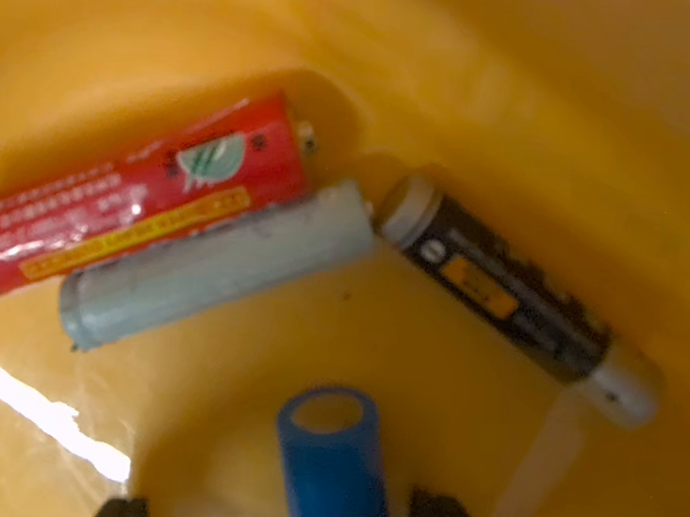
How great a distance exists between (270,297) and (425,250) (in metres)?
0.023

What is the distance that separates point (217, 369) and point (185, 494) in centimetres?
2.0

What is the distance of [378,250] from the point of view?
0.090 metres

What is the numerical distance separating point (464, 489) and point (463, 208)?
0.041 m

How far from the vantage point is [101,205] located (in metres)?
0.076

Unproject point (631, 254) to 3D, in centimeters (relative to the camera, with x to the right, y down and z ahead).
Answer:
(3.9, -0.1, 9.4)

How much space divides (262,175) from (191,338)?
1.10 inches

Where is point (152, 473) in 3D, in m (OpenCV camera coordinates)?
(-0.030, 0.030, 0.098)

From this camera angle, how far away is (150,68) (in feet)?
0.260

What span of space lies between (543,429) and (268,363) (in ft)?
0.133

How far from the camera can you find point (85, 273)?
0.082 meters

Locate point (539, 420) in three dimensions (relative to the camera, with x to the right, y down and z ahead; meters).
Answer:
(0.027, 0.021, 0.099)

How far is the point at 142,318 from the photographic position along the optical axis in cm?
8.4

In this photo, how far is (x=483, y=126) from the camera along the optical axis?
8.7 centimetres

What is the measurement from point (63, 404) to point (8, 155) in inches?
1.42

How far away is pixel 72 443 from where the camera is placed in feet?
0.315

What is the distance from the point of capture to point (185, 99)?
0.081 m

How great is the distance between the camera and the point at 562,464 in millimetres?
101
